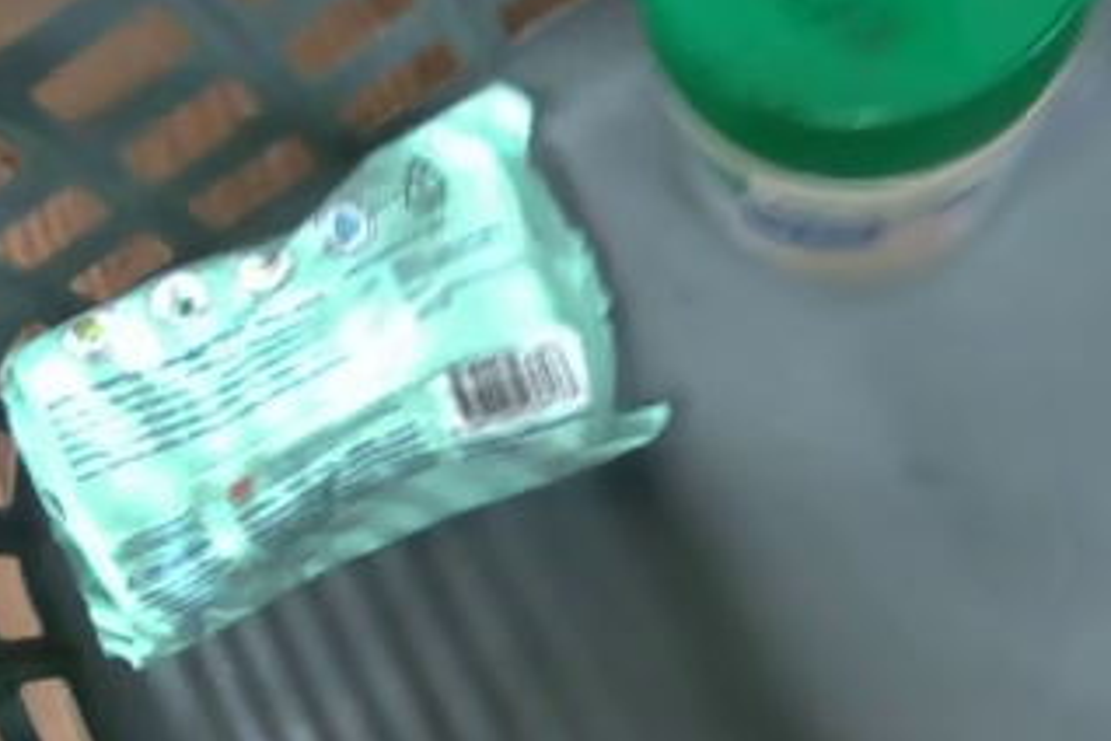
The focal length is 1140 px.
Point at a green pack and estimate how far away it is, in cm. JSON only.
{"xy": [319, 379], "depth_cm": 22.3}
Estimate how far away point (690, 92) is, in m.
0.161
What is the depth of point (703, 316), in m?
0.235
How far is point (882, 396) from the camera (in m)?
0.227
